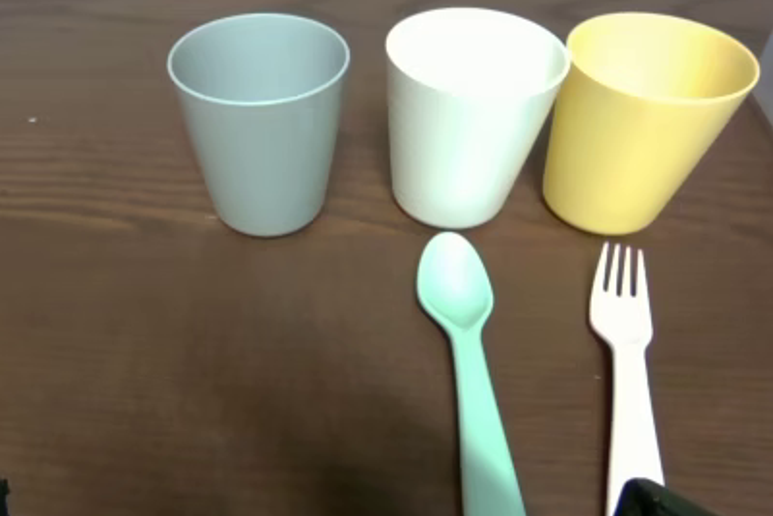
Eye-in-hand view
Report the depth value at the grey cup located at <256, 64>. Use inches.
11.9
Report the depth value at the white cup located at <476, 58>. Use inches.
12.0
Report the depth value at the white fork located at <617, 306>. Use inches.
10.9
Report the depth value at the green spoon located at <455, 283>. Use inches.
11.1
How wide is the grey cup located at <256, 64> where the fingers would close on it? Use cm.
6.4
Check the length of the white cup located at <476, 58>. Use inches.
3.9
